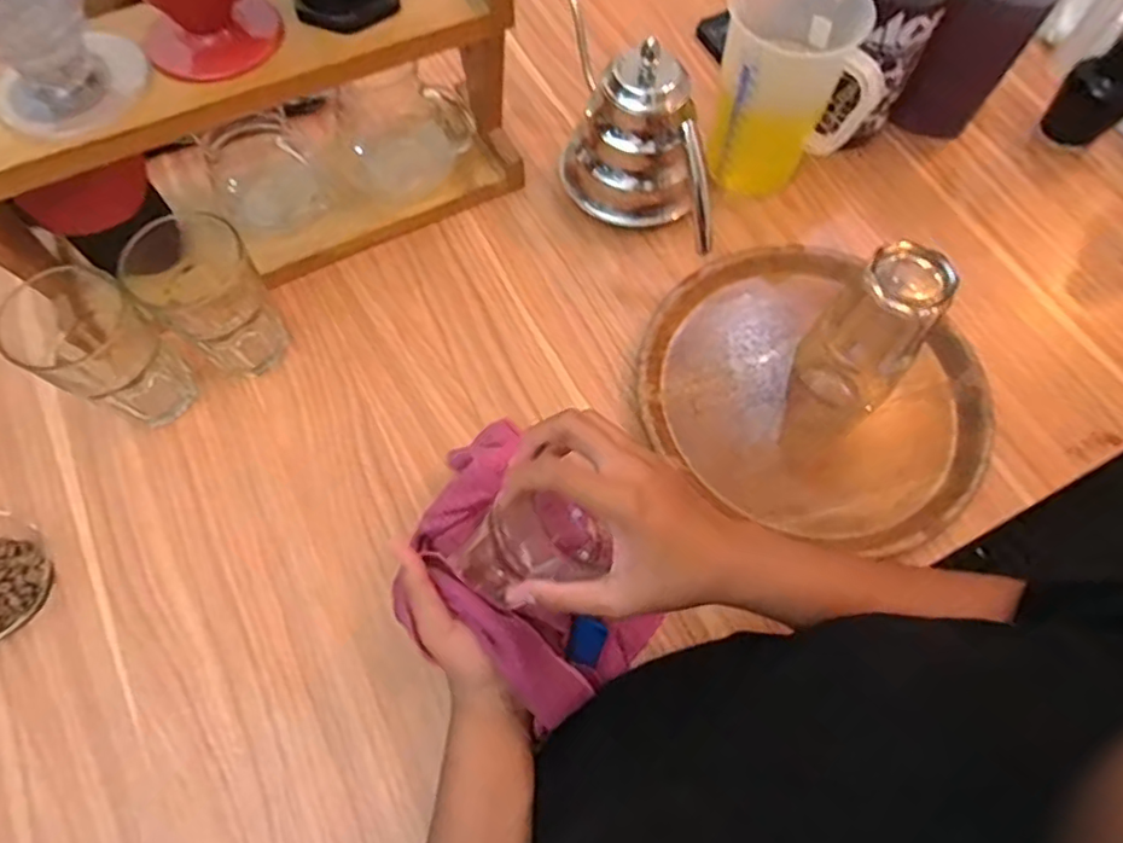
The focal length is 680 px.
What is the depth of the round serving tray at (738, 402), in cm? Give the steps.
Edges: (636, 402), (991, 402)
Physical size ~ 31.2 cm
Size in pixels = 991 - 636 = 355 px
Distance = focal length * physical size / size in pixels = 680 * 31.2 / 355 = 59.8 cm
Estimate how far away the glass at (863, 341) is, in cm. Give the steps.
Edges: (920, 244), (794, 408)
Physical size ~ 16.6 cm
Size in pixels = sqrt((920 - 794)**2 + (408 - 244)**2) = 207 px
Distance = focal length * physical size / size in pixels = 680 * 16.6 / 207 = 54.5 cm
